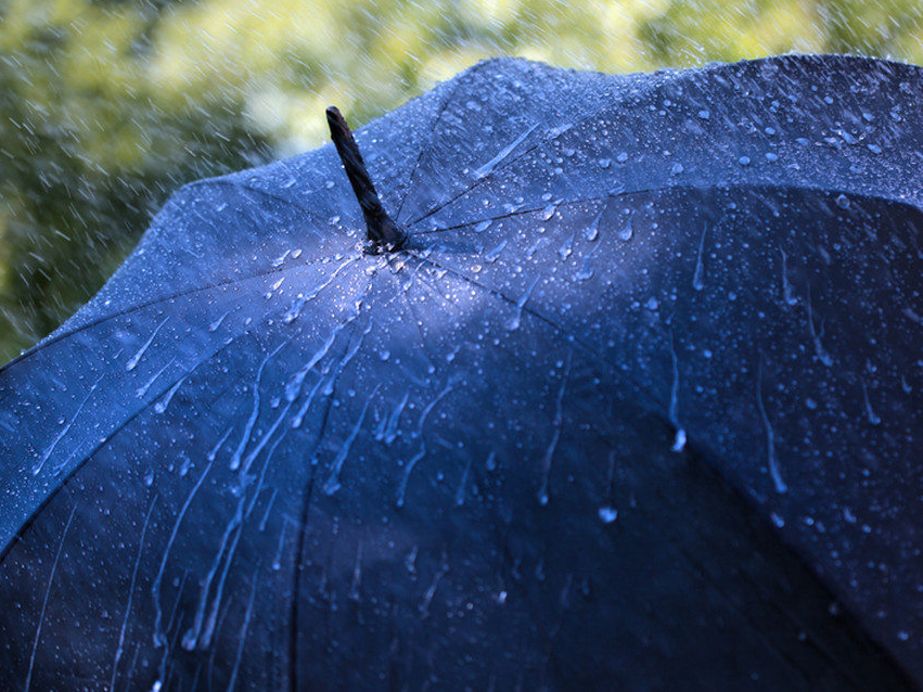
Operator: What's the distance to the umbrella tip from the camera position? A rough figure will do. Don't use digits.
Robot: Fifty-nine centimetres
